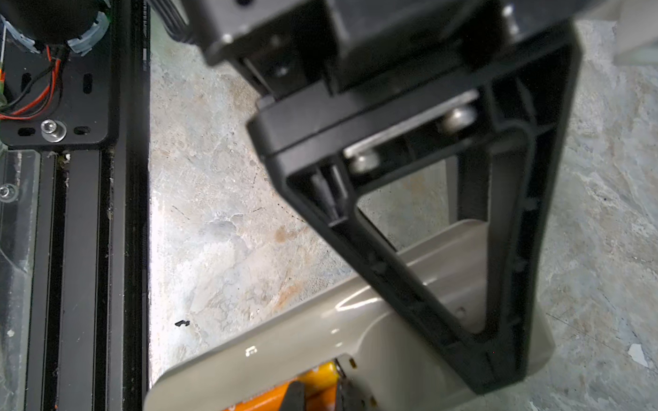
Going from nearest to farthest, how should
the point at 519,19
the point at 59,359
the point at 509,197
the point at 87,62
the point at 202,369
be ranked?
the point at 519,19 < the point at 509,197 < the point at 202,369 < the point at 59,359 < the point at 87,62

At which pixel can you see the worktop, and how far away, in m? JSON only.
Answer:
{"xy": [635, 185], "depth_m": 0.321}

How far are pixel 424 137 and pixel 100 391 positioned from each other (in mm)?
249

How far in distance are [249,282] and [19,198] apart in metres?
0.168

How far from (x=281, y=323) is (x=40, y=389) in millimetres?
209

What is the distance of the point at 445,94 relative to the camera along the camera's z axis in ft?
0.205

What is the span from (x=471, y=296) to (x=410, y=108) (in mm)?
52

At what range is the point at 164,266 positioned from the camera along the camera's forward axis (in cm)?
22.4

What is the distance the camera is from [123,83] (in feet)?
0.810

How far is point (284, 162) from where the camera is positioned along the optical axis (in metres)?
0.065

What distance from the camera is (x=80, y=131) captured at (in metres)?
0.230

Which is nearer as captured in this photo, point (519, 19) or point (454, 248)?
point (519, 19)

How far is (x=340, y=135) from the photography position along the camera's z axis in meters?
0.064

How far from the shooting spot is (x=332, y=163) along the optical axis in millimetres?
67

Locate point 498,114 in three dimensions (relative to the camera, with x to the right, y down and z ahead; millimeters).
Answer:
(34, -17, 66)

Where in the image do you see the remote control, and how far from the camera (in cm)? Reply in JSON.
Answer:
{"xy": [293, 331], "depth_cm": 9.5}

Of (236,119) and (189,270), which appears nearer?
(189,270)

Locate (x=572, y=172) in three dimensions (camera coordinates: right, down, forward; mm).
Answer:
(230, -29, 310)

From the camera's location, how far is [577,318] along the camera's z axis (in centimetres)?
27.6
